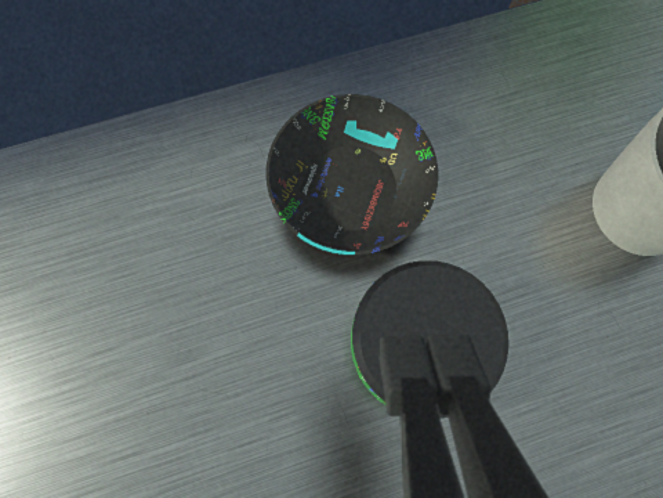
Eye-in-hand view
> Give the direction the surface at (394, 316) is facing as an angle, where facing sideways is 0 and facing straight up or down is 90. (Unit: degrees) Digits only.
90
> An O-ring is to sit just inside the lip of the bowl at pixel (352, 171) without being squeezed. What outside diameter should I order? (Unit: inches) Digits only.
3.8
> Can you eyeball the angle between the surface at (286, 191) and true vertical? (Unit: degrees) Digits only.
41
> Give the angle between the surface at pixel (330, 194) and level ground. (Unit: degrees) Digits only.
0
